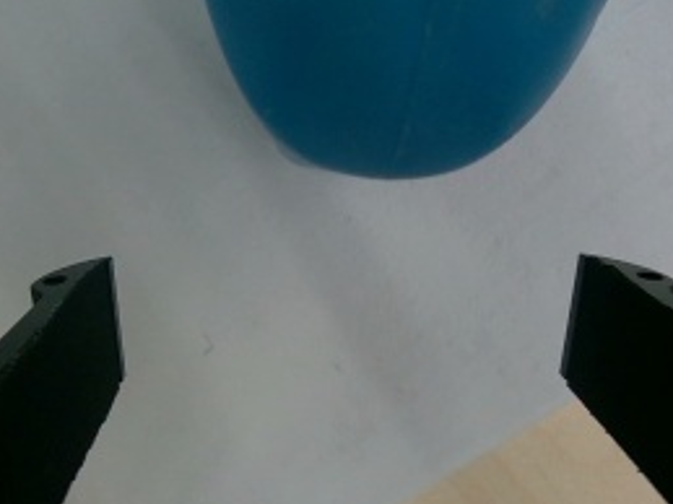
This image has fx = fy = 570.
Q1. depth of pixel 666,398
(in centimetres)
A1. 8 centimetres

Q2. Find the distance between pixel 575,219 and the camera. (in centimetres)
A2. 23 centimetres

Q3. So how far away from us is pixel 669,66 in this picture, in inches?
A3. 9 inches

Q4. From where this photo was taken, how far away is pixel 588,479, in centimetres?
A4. 25 centimetres

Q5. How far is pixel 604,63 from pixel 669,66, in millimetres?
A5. 25 millimetres

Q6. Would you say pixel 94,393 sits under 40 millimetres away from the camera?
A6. nope

